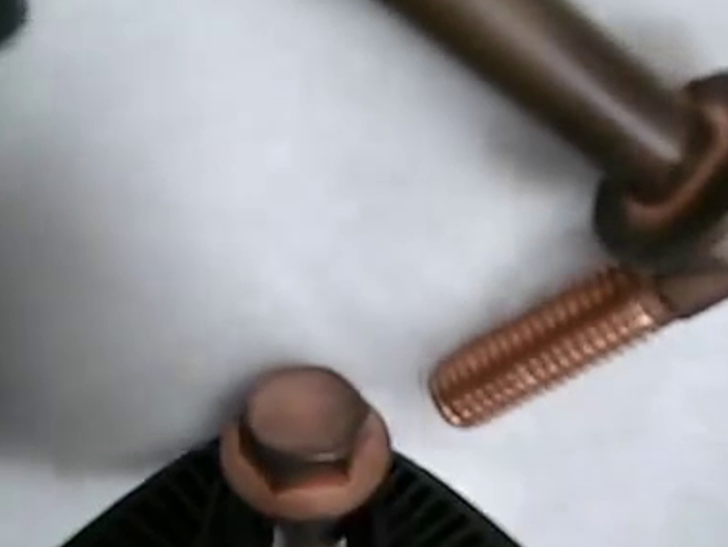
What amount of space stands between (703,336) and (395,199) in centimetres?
4.8

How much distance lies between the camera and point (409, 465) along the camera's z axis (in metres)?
0.116

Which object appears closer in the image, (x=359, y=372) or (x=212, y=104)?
(x=212, y=104)

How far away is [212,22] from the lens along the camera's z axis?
0.086m

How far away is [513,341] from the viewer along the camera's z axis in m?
0.105

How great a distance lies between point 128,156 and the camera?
3.68 inches

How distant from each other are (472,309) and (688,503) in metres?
0.057

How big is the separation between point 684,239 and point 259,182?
0.044 m

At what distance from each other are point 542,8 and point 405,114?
21 millimetres

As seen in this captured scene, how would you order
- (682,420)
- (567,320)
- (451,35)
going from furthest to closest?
(682,420) > (567,320) > (451,35)

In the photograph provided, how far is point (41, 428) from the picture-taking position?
116 millimetres

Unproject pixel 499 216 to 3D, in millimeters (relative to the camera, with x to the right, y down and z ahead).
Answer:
(16, -7, 103)

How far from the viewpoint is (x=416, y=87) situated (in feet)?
0.302

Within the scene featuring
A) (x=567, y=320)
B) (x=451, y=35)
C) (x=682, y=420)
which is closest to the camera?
(x=451, y=35)

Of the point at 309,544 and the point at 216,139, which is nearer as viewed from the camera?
the point at 216,139

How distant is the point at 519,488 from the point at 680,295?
0.159 feet

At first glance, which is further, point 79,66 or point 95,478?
point 95,478

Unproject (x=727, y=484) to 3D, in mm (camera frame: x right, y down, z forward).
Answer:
(56, 33, 136)

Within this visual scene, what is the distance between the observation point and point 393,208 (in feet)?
0.330

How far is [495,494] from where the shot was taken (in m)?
0.134

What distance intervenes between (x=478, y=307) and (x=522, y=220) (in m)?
0.013

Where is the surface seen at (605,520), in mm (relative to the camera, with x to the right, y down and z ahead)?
(39, 40, 140)

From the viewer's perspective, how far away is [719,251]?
0.084m
